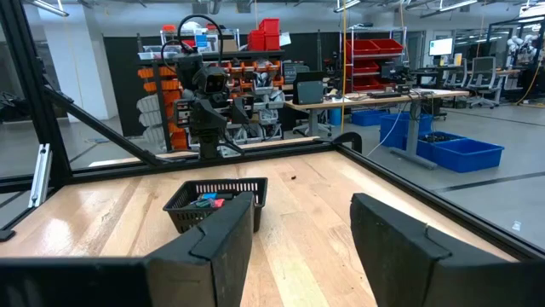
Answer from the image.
In this image, how far are the gripper's fingertips from the small black slotted plastic basket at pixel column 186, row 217? (in cm) Return JSON.
Answer: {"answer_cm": 35.5}
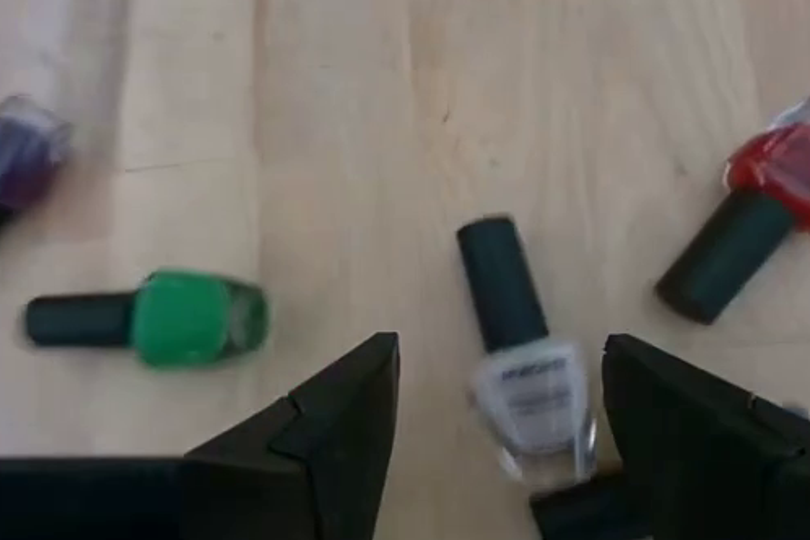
In this image, how far are the gripper's fingertips from the purple nail polish bottle? (in cm) Return JSON.
Answer: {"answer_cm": 14.9}
